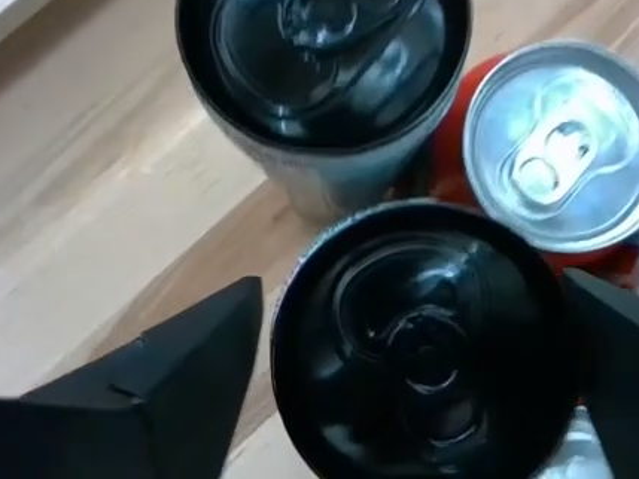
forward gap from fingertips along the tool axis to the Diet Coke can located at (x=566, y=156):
0.022 metres.
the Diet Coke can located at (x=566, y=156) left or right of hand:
Right.
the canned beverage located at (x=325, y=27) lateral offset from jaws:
0.016 metres to the left.
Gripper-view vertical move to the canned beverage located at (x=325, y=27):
Up.
